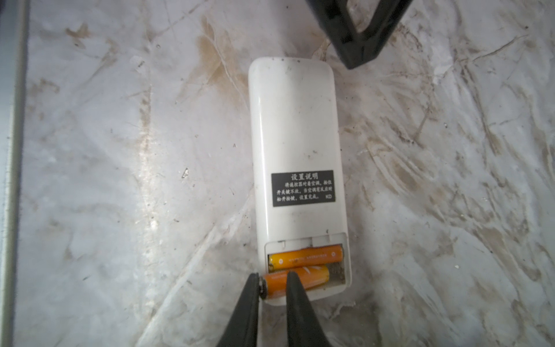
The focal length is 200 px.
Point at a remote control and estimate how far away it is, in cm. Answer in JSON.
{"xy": [294, 135], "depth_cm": 11.4}
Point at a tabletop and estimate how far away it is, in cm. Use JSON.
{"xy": [120, 151], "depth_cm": 11.1}
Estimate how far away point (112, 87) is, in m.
0.115
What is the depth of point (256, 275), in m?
0.090
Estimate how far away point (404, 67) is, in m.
0.161
